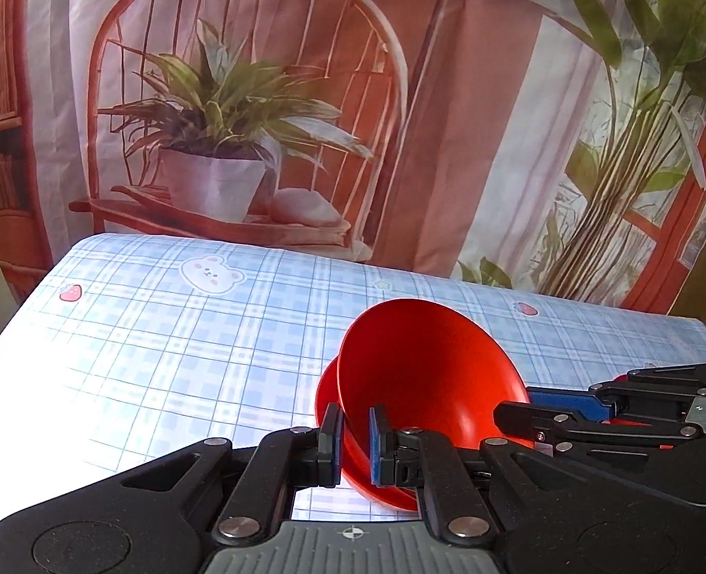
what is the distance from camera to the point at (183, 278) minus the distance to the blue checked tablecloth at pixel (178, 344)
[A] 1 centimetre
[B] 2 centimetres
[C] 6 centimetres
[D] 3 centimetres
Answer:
C
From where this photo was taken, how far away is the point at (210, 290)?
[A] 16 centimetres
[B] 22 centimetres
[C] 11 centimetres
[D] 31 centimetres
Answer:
D
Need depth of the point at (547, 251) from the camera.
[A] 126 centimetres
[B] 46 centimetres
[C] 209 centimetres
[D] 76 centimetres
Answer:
B
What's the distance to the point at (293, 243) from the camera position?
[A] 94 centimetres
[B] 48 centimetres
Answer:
B
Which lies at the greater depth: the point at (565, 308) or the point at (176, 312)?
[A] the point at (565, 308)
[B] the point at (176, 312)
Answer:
A
